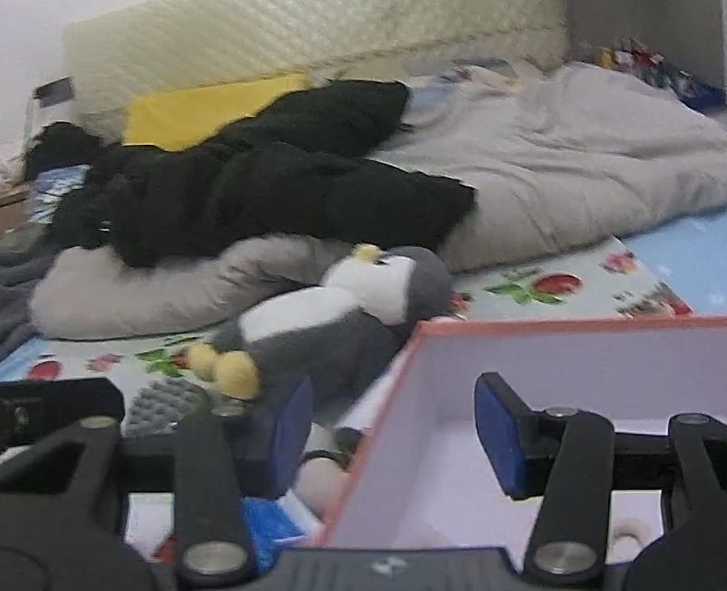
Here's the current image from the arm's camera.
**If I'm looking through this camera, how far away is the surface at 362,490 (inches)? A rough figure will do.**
Around 17 in.

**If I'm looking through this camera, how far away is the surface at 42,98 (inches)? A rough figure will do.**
Around 79 in.

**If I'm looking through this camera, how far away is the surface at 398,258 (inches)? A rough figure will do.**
Around 28 in.

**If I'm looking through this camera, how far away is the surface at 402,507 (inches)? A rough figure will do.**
Around 20 in.

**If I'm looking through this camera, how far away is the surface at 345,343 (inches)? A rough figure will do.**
Around 25 in.

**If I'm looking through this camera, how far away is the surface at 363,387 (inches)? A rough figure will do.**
Around 25 in.

